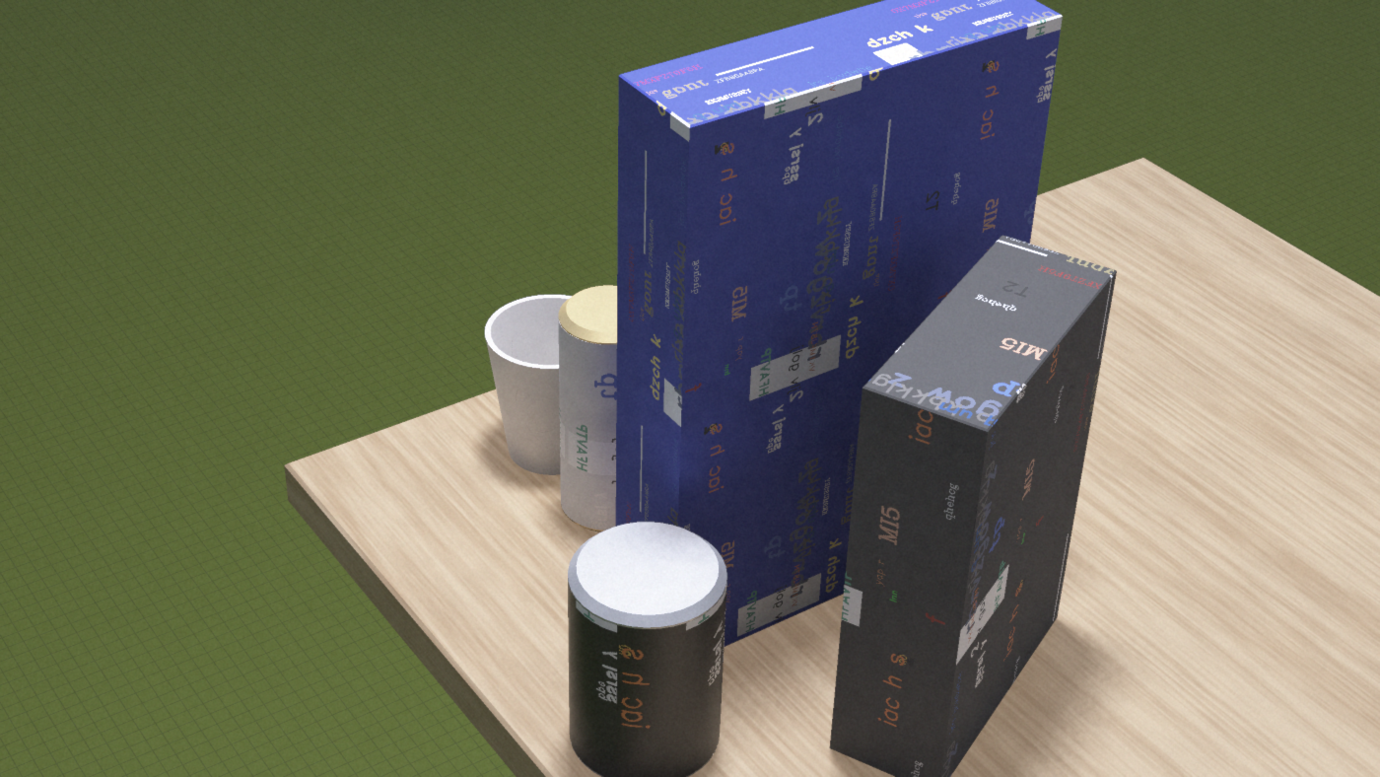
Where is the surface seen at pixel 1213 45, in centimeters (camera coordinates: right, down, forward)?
(96.7, -63.2, 382.2)

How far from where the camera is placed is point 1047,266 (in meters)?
0.97

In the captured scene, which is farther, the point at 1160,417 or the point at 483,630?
the point at 1160,417

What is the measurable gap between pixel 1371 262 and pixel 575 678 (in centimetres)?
252.0

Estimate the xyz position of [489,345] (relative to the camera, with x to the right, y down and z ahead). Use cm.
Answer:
(-11.1, -2.4, 115.1)

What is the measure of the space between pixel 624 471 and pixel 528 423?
0.468ft

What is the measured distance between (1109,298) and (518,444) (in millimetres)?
367

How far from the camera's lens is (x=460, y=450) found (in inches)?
47.56

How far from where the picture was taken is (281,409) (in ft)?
9.28

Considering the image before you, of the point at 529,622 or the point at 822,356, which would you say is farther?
the point at 529,622

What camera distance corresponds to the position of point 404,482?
1182 mm

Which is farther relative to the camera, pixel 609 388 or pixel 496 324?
pixel 496 324

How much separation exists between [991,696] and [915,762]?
60mm

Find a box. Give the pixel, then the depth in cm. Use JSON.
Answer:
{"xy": [965, 505], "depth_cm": 89.5}

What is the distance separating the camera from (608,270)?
3.14 metres

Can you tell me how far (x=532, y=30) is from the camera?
380.2 cm

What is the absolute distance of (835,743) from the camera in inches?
39.94

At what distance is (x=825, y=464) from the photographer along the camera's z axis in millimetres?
1047
